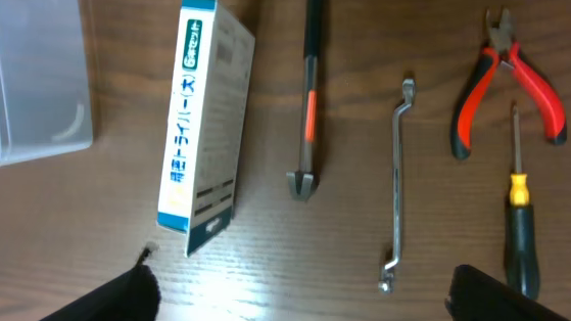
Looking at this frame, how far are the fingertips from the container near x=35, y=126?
My estimate: 0.203m.
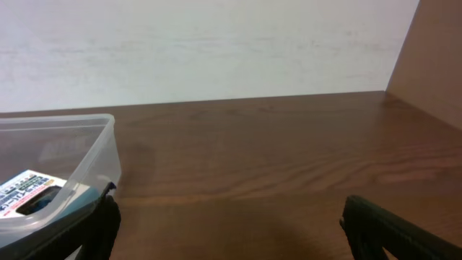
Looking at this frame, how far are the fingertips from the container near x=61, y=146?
My estimate: 0.369m.
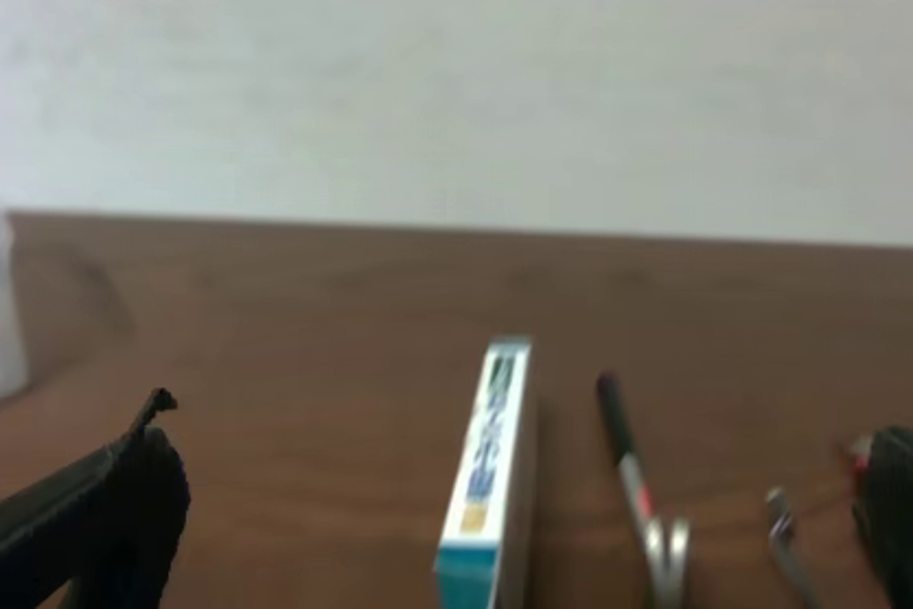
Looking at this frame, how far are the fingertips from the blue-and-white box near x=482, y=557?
My estimate: 0.153m.
